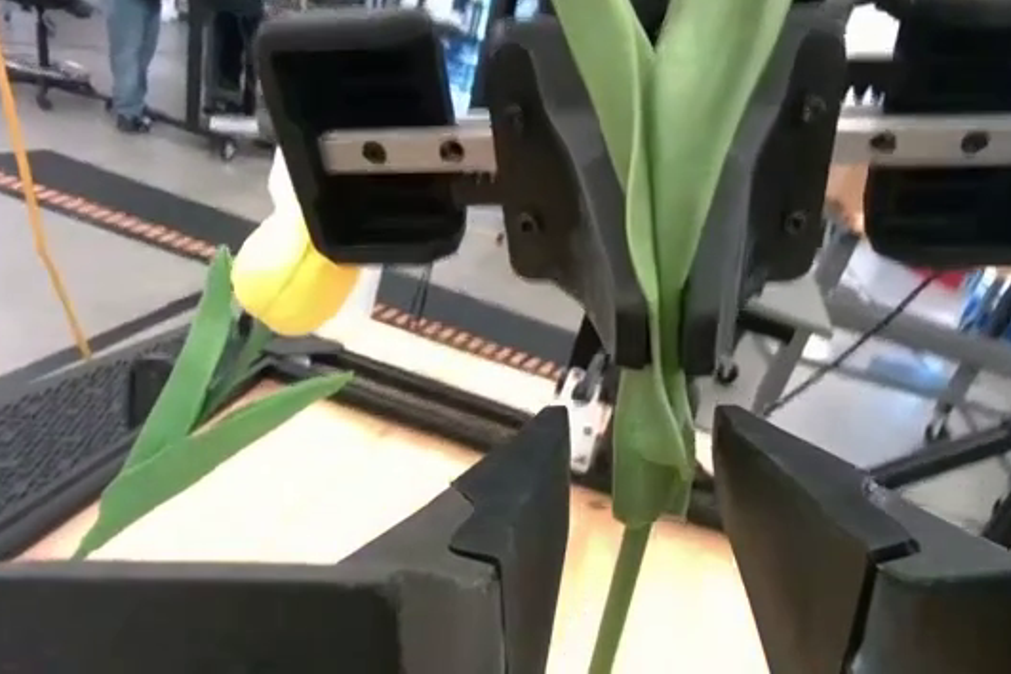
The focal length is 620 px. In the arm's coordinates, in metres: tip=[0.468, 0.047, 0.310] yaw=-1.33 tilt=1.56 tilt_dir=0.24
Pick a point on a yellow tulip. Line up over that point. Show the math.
Yellow tulip: at (290, 284)
Where the gripper would land: (642, 444)
Gap right in the image: about -0.093 m
Gap up in the image: about 0.070 m
Image right, in the arm's axes = (cos(yaw), sin(yaw)) = (cos(-1.33), sin(-1.33)) = (0.238, -0.971)
Image up, in the arm's axes = (-sin(yaw), cos(yaw)) = (0.971, 0.238)
Move = gap right * image right + gap up * image up = -0.093 * (0.238, -0.971) + 0.070 * (0.971, 0.238) = (0.046, 0.107) m
New position = tip + move = (0.468, 0.047) + (0.046, 0.107) = (0.514, 0.154) m
Distance to move = sqrt(0.046^2 + 0.107^2) = 0.116 m
Lined up to begin with (within 0.02 m)? 0.116 >= 0.02, so no
